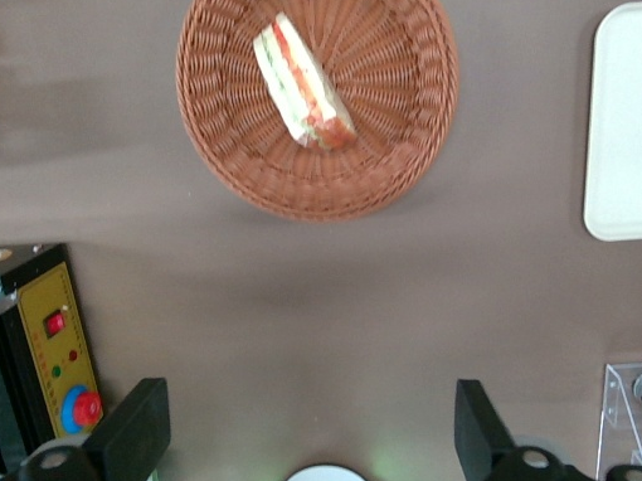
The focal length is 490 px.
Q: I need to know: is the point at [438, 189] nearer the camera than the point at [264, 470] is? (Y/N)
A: Y
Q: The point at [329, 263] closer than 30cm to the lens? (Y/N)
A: N
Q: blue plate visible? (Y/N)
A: N
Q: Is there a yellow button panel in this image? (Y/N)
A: Y
